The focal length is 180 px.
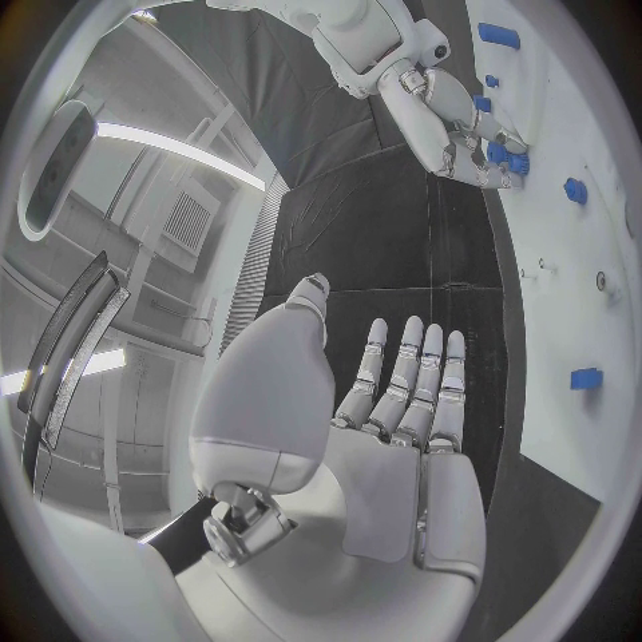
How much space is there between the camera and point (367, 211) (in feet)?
2.969

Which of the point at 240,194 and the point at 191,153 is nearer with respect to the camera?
the point at 191,153

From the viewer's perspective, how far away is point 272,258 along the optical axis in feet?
4.297

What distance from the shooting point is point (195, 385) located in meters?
1.557

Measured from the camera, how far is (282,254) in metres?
1.241

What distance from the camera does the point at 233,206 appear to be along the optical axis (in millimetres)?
2147

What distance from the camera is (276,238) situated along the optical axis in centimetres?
134.6

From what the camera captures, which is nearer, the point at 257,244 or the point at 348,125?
the point at 348,125

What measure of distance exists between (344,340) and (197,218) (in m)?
2.237

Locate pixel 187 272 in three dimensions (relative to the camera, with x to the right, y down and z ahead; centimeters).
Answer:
(-170.9, -51.4, 185.2)

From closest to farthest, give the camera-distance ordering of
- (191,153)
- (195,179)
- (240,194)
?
1. (191,153)
2. (195,179)
3. (240,194)

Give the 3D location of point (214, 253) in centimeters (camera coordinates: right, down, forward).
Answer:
(-142.9, -72.9, 203.4)

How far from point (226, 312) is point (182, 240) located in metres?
1.073

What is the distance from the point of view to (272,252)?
1336mm

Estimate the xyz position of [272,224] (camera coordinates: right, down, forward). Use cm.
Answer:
(-46.4, -70.5, 146.9)

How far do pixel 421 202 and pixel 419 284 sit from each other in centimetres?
35.5

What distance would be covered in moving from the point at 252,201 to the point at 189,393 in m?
1.903

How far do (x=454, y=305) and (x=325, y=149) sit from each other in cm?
119.6

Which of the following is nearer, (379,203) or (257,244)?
(379,203)

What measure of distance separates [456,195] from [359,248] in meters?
0.530

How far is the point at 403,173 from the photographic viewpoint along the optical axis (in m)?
0.823

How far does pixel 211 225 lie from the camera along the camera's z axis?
78.09 inches

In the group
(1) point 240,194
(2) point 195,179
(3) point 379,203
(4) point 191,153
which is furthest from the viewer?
(1) point 240,194
